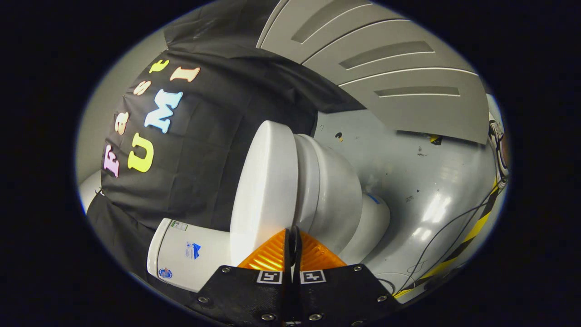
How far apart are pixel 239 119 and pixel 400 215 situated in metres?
1.008

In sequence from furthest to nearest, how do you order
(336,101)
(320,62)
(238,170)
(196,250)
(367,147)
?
(238,170) → (336,101) → (367,147) → (196,250) → (320,62)

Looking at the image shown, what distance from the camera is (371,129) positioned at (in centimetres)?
55.7

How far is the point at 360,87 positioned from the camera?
10.09 inches

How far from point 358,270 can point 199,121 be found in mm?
1069

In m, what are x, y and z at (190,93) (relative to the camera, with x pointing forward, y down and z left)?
(0.717, -0.609, 0.727)

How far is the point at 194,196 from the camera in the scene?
845 millimetres

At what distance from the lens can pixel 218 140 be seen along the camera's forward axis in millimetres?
847

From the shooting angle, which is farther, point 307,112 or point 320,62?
point 307,112

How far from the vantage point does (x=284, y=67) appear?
27.74 inches

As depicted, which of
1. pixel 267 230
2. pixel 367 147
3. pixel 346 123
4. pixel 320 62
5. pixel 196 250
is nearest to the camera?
pixel 267 230

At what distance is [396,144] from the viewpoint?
0.437m

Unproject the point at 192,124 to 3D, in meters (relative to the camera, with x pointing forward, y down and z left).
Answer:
(0.772, -0.343, 0.673)

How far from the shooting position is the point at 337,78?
0.260 metres

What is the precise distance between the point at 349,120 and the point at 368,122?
0.431ft

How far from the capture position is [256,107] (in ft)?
2.908

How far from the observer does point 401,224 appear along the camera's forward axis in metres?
0.339

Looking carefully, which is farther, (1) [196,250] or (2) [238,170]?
(2) [238,170]

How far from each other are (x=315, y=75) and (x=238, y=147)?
2.366 feet

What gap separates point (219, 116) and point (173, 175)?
56.3cm

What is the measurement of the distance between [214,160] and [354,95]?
876mm

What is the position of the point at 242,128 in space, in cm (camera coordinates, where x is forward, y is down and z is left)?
(88.2, -30.0, 33.7)

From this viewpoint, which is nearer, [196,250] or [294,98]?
[196,250]
